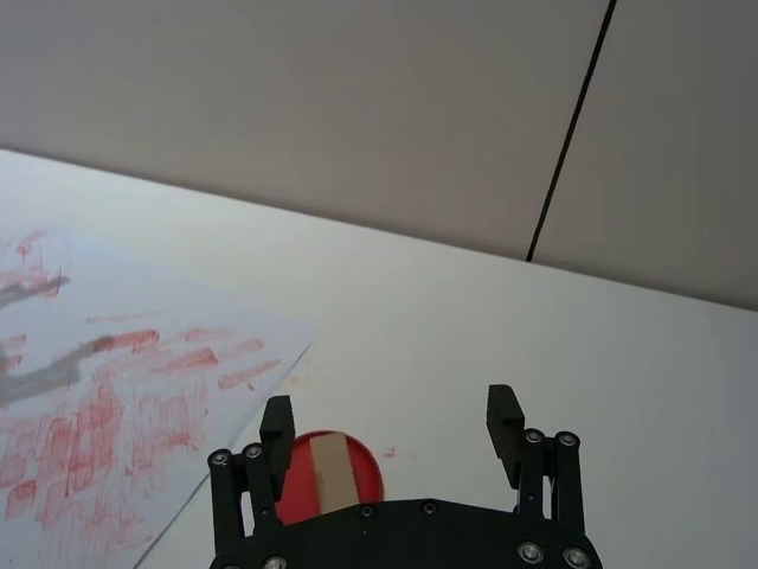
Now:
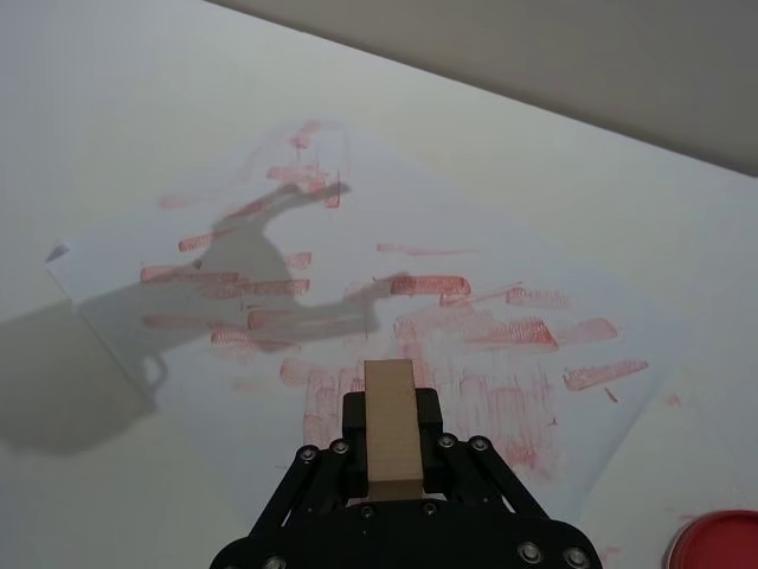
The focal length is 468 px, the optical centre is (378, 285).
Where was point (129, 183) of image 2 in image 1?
out of view
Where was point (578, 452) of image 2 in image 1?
[221, 427]
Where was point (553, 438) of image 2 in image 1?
[204, 423]
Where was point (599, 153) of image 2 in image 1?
[271, 227]
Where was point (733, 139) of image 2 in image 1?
[350, 207]
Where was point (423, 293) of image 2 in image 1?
[120, 347]
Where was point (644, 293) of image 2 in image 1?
[285, 316]
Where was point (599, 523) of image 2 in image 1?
hidden
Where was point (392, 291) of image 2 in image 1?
[94, 350]
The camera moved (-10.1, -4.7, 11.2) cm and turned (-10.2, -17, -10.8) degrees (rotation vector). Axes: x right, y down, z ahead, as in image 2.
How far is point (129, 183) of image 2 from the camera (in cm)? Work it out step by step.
Match in image 1: out of view, so can't triangulate
Depth by eye: about 32.1 cm
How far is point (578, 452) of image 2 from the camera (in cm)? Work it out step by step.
Match in image 1: (221, 427)
Lens distortion: small
Corrected for the turn = (221, 427) rotated by (10.2, 17, 10.8) degrees = (354, 318)
Parallax in x = 354 - 578 = -224 px
Pixels from centre = 354 - 378 = -24 px
Depth = (focal length * move right - pixels from centre * move ahead) / parallax = (468 * (-10.1) - (-24) * 11.2) / (-224) = (-4726.8 - (-268.8)) / (-224) = -4458 / (-224) = 19.9 cm
